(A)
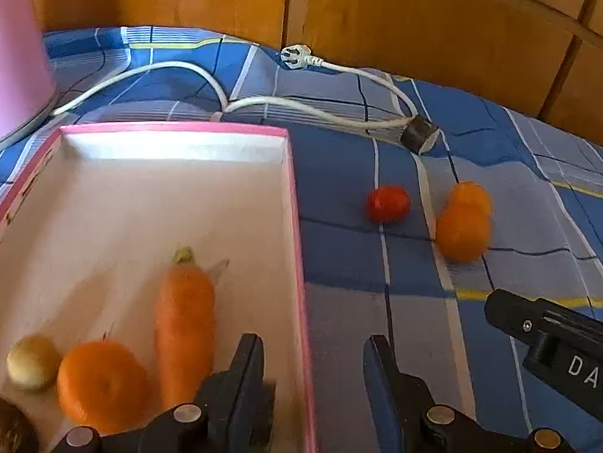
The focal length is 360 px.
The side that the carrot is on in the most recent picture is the left.
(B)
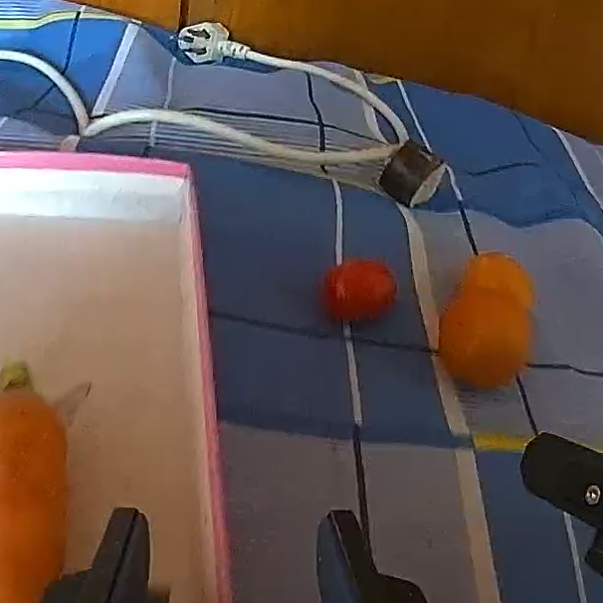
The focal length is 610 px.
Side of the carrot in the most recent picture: left.
